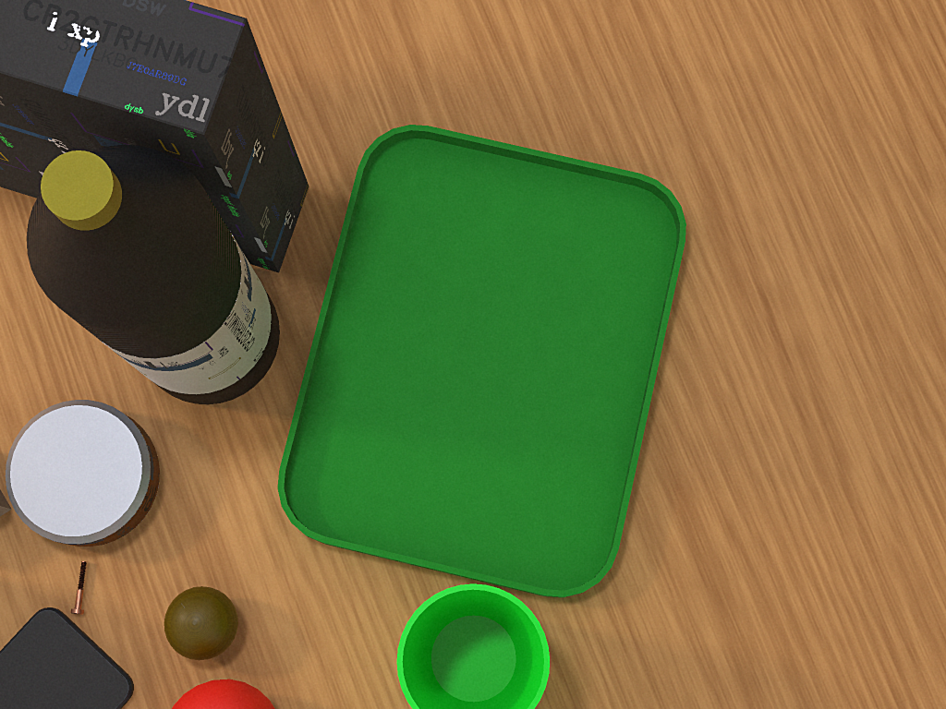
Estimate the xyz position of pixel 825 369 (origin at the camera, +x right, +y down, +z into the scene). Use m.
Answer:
(0.216, 0.009, 0.922)

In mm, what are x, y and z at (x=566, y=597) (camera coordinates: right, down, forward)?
(56, 145, 897)

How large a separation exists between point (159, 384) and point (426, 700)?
9.36 inches

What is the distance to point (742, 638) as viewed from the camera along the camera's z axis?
892 millimetres

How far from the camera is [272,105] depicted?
78.6 centimetres

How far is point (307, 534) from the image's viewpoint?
88.6cm

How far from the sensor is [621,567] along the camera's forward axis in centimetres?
90.0

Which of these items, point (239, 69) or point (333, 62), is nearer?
point (239, 69)

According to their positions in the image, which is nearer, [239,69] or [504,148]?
[239,69]

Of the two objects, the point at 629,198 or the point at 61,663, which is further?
the point at 629,198

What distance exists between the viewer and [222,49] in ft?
2.24

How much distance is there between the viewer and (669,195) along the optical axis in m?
0.92

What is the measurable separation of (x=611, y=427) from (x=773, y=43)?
271 millimetres

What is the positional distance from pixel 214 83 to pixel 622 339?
1.113 ft

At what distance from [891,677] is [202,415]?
441 millimetres

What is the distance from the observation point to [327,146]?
949mm

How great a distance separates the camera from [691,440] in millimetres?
914
